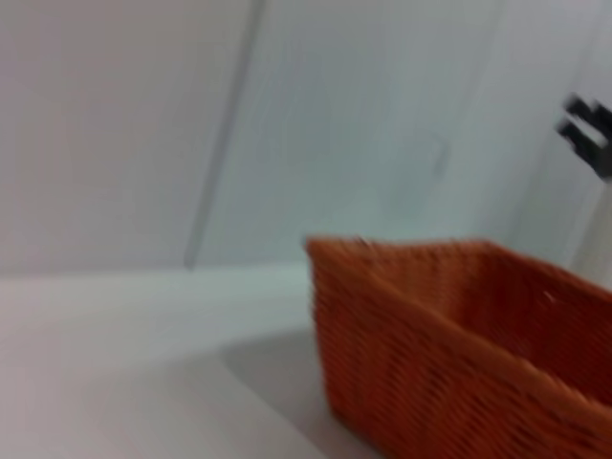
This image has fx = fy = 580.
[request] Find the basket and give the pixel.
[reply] 459,335
